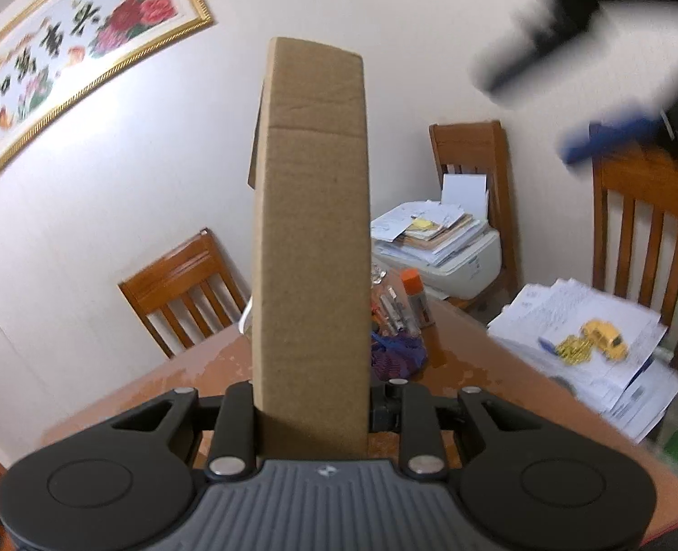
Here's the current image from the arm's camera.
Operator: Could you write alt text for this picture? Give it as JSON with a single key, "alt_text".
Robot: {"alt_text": "A black gripper with a tall piece of brown cardboard in front of it, over a reddish-brown table with papers and wooden chairs around it, and a framed floral artwork on the wall."}
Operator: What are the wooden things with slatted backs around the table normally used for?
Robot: Sitting on
Operator: Estimate the distance between the camera and the box at [311, 235]. Give it in centimetres. Return JSON.
Robot: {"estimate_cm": 9.0}
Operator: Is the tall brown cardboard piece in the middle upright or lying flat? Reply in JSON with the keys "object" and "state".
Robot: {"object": "tall brown cardboard piece", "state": "upright"}
